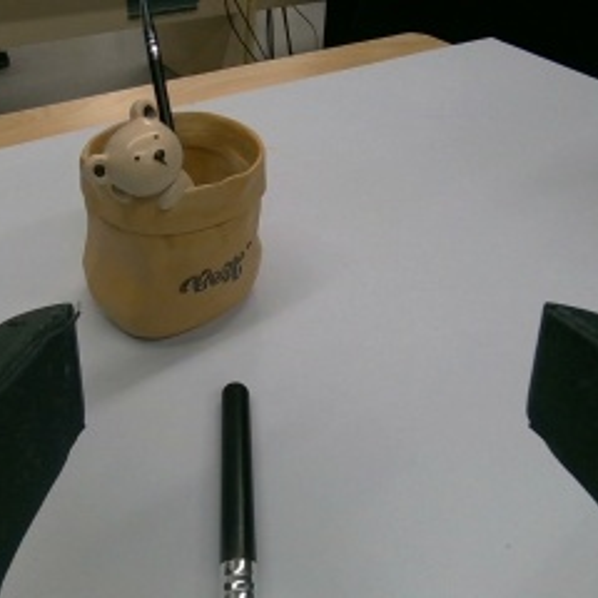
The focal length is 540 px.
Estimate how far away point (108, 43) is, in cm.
218.0
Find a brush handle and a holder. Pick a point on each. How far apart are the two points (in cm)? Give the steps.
Brush handle: pixel (235, 479), depth ≈ 19.4 cm
Holder: pixel (175, 245), depth ≈ 21.8 cm
Gap across the image ≈ 9.0 cm
Depth gap = 21.8 − 19.4 = 2.4 cm
Distance = √(gap across the image² + depth gap²) = √(9.0² + 2.4²) = 9.3 cm
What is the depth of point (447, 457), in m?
0.217
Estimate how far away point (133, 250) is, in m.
0.220
